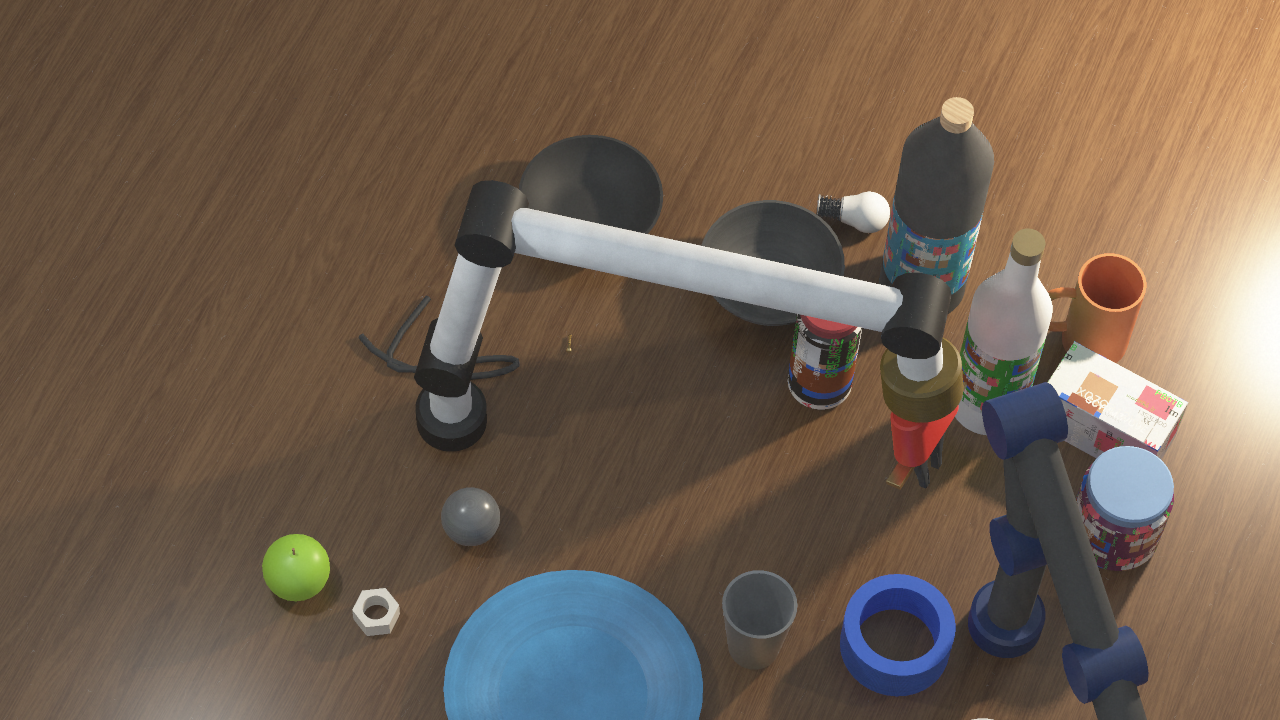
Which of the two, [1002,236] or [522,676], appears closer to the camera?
[522,676]

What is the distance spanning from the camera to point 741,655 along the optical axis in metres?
2.943

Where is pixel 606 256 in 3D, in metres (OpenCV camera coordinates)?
(-0.029, -0.091, 2.741)

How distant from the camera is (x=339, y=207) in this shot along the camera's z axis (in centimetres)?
321.4

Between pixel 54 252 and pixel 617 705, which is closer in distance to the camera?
pixel 617 705

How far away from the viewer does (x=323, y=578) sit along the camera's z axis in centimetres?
296.4

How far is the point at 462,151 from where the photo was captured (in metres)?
3.252

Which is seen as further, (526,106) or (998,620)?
(526,106)

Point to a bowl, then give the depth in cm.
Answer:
[595,183], 323.2 cm

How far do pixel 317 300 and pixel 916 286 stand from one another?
0.697 m

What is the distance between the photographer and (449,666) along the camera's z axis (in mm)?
2942

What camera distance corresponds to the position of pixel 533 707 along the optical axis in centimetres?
294.1

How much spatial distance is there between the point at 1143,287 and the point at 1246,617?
335 mm

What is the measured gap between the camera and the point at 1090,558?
275.1 cm

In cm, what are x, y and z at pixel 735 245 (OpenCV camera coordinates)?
(9.7, -11.6, 318.8)

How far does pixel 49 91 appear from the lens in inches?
128.92

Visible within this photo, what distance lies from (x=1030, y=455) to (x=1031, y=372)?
290mm

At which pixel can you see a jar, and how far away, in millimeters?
(822, 361), 3023 millimeters

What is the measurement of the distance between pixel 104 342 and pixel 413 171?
366 mm
